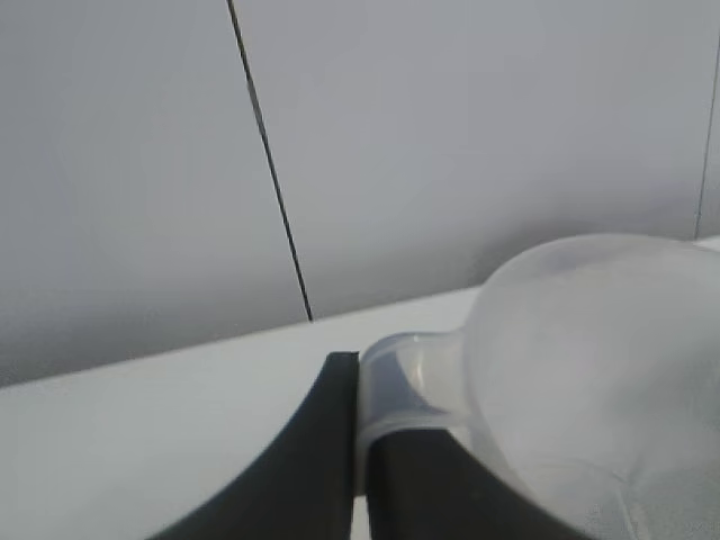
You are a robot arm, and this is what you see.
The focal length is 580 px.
Measured from the camera, the spot at pixel [235, 293] is 22 inches away.
The segment joining the spot at pixel [515, 201] and the spot at pixel [11, 449] has a length of 18 inches.
Straight-line distance, the spot at pixel [124, 37] to the spot at pixel [408, 195]: 10 inches.
The z-distance from the camera to the spot at pixel [515, 201] is 21 inches.
The camera is separated from the spot at pixel [398, 56] by 18 inches.
